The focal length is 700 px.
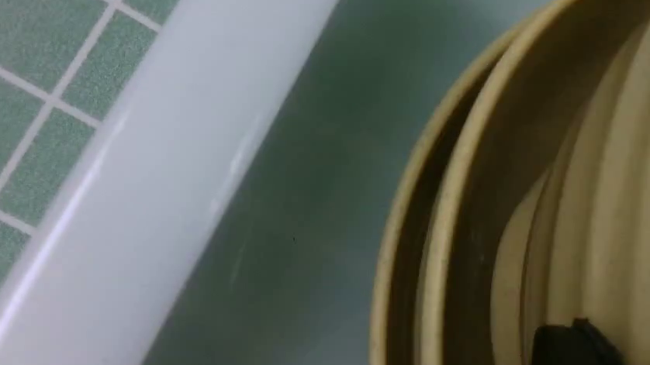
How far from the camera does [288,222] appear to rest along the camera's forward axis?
0.254 meters

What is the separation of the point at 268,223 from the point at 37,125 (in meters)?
0.082

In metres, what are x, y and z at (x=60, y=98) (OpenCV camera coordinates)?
(-0.087, -0.028, 0.238)

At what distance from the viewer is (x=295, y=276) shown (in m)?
0.253

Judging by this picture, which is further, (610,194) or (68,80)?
(68,80)

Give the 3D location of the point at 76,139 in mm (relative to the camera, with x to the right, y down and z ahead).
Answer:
(-82, -14, 237)

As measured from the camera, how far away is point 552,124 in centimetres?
16.7

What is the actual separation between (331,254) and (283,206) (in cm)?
2.5

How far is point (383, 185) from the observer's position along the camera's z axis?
0.269 m

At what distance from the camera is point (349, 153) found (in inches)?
10.46

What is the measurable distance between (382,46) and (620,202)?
18.5 centimetres

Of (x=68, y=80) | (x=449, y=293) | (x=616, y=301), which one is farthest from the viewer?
(x=68, y=80)

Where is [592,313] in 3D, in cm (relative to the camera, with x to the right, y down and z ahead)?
(4.0, 2.0, 10.2)

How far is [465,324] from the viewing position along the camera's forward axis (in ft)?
0.486

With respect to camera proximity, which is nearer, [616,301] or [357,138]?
[616,301]

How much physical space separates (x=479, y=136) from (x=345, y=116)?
13.0 cm

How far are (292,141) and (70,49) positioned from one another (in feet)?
0.262

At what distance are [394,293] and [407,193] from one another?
0.87 inches

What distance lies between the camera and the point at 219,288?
24.1 centimetres

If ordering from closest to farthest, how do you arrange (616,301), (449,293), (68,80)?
(616,301), (449,293), (68,80)

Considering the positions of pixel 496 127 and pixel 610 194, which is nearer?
pixel 610 194

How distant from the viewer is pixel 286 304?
25.0cm

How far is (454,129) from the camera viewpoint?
0.511ft
